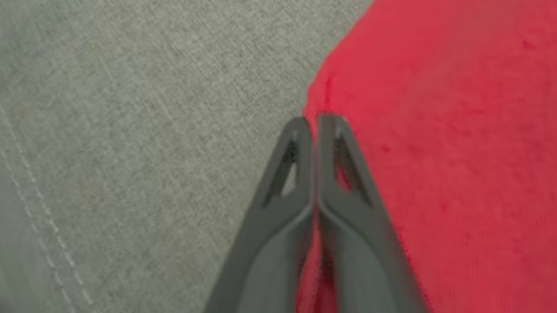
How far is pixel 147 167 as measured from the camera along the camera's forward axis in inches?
5.88

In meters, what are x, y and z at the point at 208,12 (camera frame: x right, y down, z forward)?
(-0.024, -0.050, 0.171)

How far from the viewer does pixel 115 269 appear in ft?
0.46

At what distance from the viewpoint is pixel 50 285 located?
14.6 centimetres

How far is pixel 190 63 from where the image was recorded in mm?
163

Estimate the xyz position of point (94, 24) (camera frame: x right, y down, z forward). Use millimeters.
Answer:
(-65, -46, 175)

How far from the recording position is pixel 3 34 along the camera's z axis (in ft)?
0.59

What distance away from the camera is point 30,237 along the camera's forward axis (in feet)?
0.49

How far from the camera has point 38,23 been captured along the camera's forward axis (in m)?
0.18

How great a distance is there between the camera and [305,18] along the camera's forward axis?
6.54 inches

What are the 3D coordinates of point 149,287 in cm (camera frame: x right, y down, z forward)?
(-3.3, 3.3, 13.7)

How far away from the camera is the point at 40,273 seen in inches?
5.82

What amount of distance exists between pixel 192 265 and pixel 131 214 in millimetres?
24

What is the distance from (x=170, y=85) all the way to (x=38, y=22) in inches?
2.41

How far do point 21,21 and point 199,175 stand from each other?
96mm
